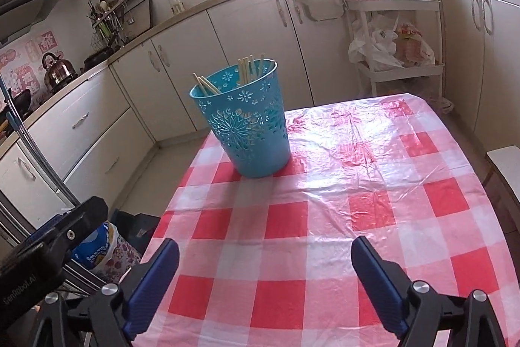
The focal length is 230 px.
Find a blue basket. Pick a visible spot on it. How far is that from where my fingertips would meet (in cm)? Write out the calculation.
Where the fingertips would meet: at (267, 243), depth ~ 12.9 cm
Blue basket: at (245, 117), depth ~ 29.6 cm
Ahead = object depth - fingertip depth = 29.6 - 12.9 = 16.7 cm
Right of the fingertips ~ -2.7 cm
Down from the fingertips ~ -11.7 cm
Straight-line distance = sqrt(ahead**2 + right**2 + down**2) = sqrt(16.7**2 + (-2.7)**2 + (-11.7)**2) = 20.6 cm
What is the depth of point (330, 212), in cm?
28.7
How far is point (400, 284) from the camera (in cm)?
7.6
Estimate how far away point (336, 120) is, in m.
0.428
